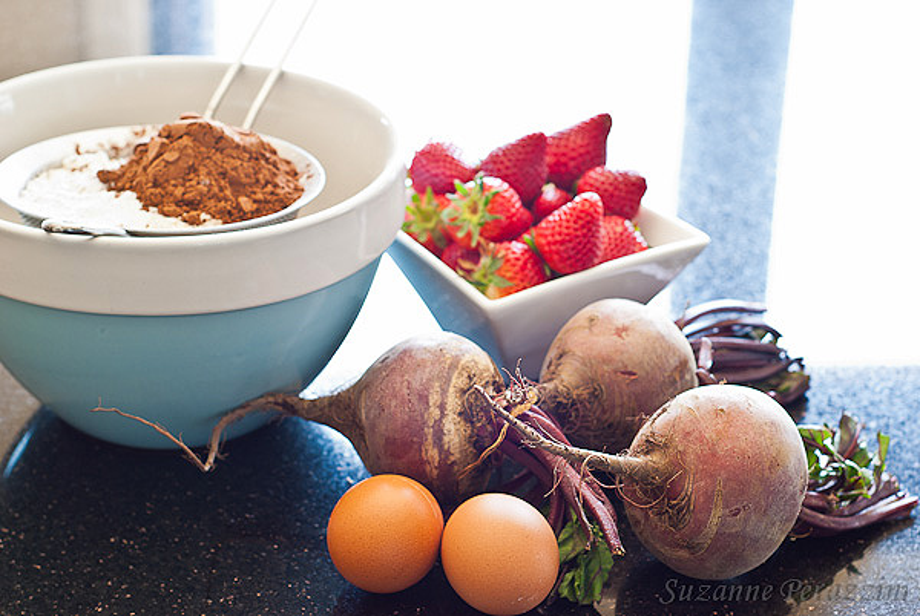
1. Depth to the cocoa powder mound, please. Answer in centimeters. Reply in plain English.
Its depth is about 67.8 centimeters.
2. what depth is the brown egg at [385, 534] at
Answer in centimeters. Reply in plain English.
Maybe 60.2 centimeters.
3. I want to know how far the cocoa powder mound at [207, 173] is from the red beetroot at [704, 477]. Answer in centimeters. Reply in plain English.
Roughly 24.9 centimeters in a straight line.
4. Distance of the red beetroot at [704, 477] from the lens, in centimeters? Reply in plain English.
60.4 centimeters, roughly.
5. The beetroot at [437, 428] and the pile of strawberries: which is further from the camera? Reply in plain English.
It would be the pile of strawberries.
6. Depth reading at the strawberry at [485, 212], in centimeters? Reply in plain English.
Its depth is about 72.5 centimeters.
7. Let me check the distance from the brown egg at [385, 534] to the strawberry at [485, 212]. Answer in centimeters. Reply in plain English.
My estimate is 18.4 centimeters.
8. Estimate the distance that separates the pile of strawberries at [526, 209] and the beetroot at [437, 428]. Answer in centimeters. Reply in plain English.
approx 16.3 centimeters
